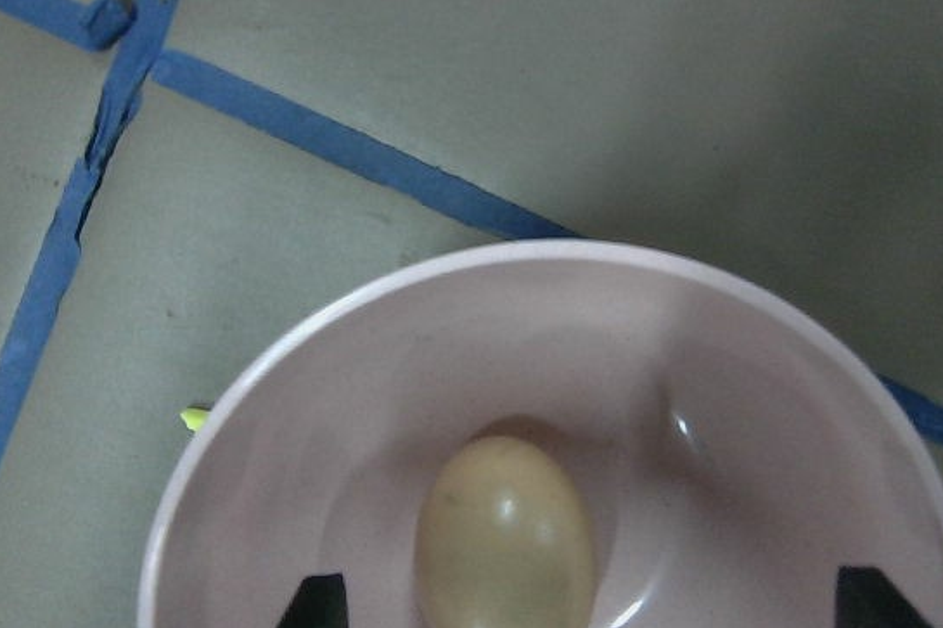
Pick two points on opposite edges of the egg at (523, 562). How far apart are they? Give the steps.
True size ≈ 4.1 cm
Edges: (416, 562), (596, 562)
Size in the image = 596 − 416 = 180 px
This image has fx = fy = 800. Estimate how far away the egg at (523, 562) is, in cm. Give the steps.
Distance = focal length × true size ÷ size in the image = 800 × 4.1 ÷ 180 = 18.2 cm
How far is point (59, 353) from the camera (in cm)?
20.8
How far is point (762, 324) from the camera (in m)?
0.141
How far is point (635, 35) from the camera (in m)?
0.198
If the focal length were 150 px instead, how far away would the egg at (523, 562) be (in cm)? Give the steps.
Distance = focal length × true size ÷ size in the image = 150 × 4.1 ÷ 180 = 3.4 cm
